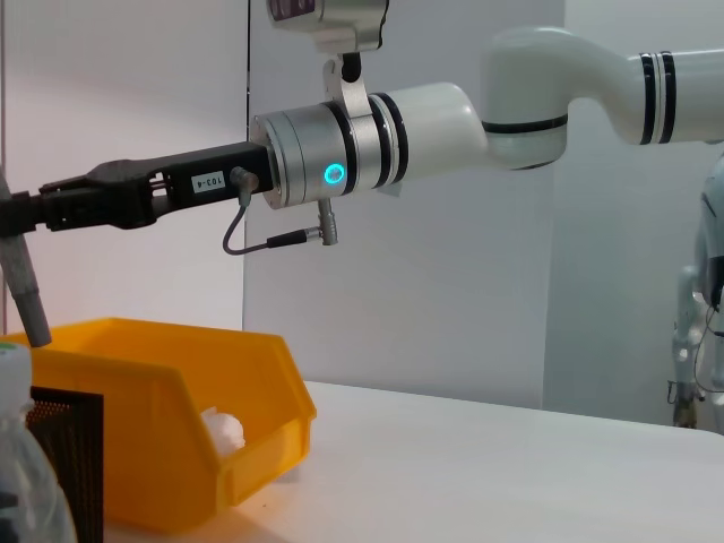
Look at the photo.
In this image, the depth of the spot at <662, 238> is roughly two hundred thirty-eight centimetres.
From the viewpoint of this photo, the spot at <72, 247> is sixty-two centimetres away.
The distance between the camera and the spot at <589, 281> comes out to two hundred forty-six centimetres.
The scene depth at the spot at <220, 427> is fifty-three centimetres.
